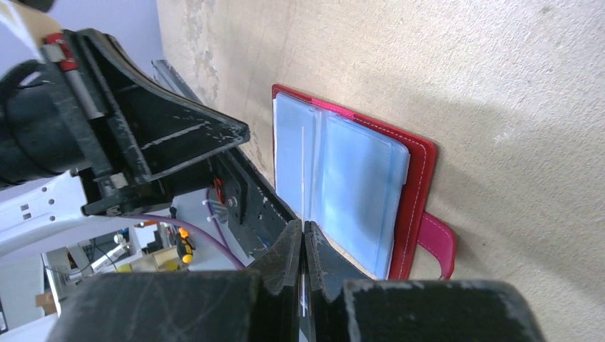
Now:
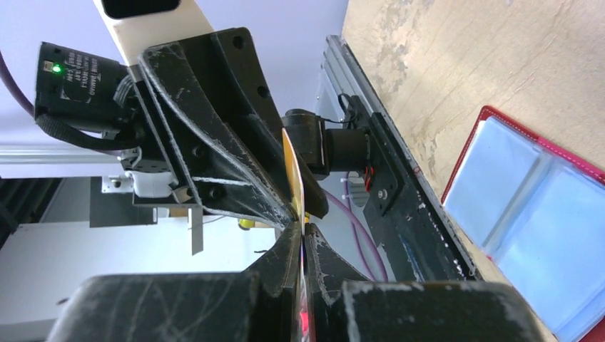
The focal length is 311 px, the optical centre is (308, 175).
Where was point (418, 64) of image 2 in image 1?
[222, 64]
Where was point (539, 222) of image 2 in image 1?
[333, 175]
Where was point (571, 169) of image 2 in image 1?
[335, 118]
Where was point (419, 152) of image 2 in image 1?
[248, 148]
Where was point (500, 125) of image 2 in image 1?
[286, 98]
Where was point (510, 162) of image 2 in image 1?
[300, 128]
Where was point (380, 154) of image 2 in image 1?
[221, 163]
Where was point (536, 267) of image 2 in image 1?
[345, 218]
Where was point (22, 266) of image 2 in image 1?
out of view
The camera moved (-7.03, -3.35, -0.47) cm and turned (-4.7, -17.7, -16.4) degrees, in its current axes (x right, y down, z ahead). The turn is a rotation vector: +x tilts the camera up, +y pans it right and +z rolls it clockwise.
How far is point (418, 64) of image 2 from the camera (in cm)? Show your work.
Same point in image 1: (222, 64)
Lens distortion: small
With the camera's turn undone = (222, 64) rotated by (4.7, 17.7, 16.4) degrees = (356, 31)
Disparity in x = 356 - 418 = -62 px
Pixels from centre = 356 - 308 = 48 px
Depth = (focal length * move right - pixels from centre * move ahead) / disparity = (311 * (-7.03) - 48 * (-0.47)) / (-62) = (-2186.33 - (-22.56)) / (-62) = -2163.77 / (-62) = 34.9 cm
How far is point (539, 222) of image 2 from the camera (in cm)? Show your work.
Same point in image 1: (333, 175)
Lens distortion: small
With the camera's turn undone = (333, 175) rotated by (4.7, 17.7, 16.4) degrees = (437, 171)
Disparity in x = 437 - 539 = -102 px
Pixels from centre = 437 - 308 = 129 px
Depth = (focal length * move right - pixels from centre * move ahead) / disparity = (311 * (-7.03) - 129 * (-0.47)) / (-102) = (-2186.33 - (-60.63)) / (-102) = -2125.7 / (-102) = 20.8 cm
